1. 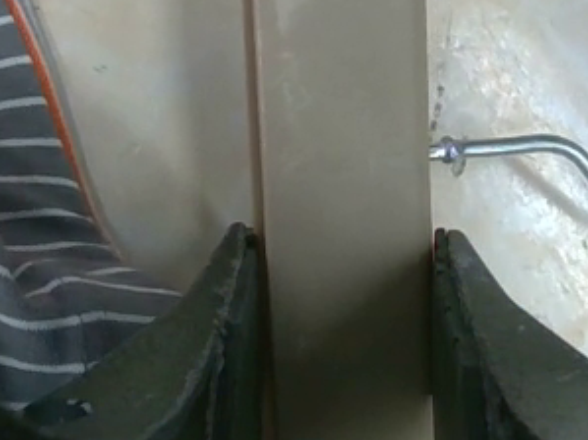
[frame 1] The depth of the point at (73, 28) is 15.5 cm.
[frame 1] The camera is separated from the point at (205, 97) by 15.8 cm.
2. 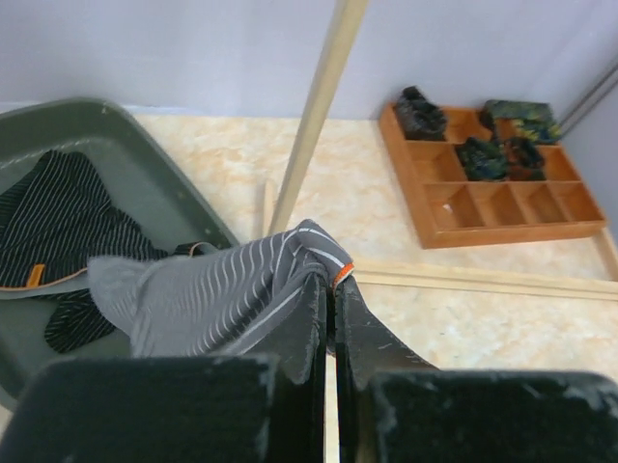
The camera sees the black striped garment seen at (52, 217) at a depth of 47.8 cm.
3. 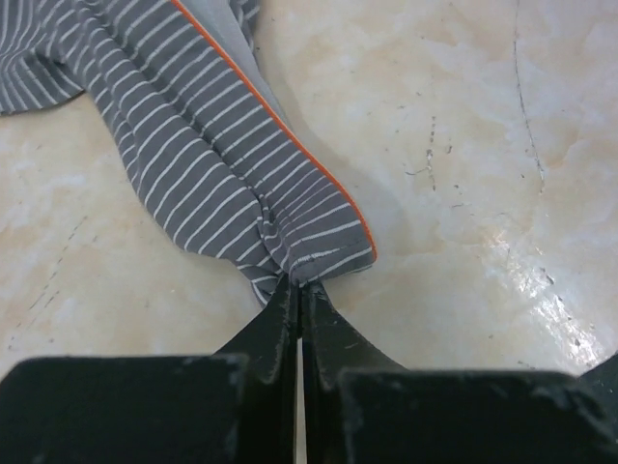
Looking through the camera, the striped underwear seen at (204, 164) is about 17.3 cm away.
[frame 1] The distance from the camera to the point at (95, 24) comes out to 15.5 cm.
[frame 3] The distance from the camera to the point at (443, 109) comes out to 17.4 cm.
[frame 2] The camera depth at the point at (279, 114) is 69.7 cm.
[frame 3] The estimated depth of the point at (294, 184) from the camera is 17.1 cm.
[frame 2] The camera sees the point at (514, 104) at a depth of 75.6 cm.
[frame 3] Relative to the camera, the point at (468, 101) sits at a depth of 17.3 cm.
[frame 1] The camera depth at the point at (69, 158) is 15.7 cm.
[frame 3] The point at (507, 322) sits 15.1 cm from the camera.
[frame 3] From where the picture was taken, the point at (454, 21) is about 18.3 cm away.
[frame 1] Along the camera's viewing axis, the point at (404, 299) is 13.2 cm out.
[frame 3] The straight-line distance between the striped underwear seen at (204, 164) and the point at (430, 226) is 9.5 cm.
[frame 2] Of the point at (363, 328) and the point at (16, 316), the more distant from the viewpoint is the point at (16, 316).
